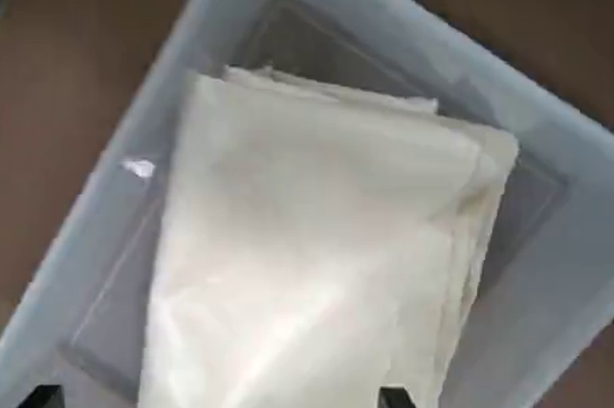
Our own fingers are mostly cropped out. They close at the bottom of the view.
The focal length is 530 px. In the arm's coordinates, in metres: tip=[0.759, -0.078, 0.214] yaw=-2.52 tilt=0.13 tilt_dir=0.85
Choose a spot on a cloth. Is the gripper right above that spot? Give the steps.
Cloth: at (328, 219)
Where the gripper would land: (275, 277)
Gap right in the image ≈ 0.028 m
Gap up in the image ≈ 0.033 m
Image right, in the arm's axes = (cos(yaw), sin(yaw)) = (cos(-2.52), sin(-2.52)) = (-0.813, -0.582)
Image up, in the arm's axes = (-sin(yaw), cos(yaw)) = (0.582, -0.813)
Move = gap right × image right + gap up × image up = 0.028 × (-0.813, -0.582) + 0.033 × (0.582, -0.813) = (-0.004, -0.043) m
New position = tip + move = (0.759, -0.078) + (-0.004, -0.043) = (0.755, -0.121) m
Length of the move = √((-0.004)² + (-0.043)²) = 0.043 m
Lined up (within 0.02 m)? 0.043 ≥ 0.02, so no
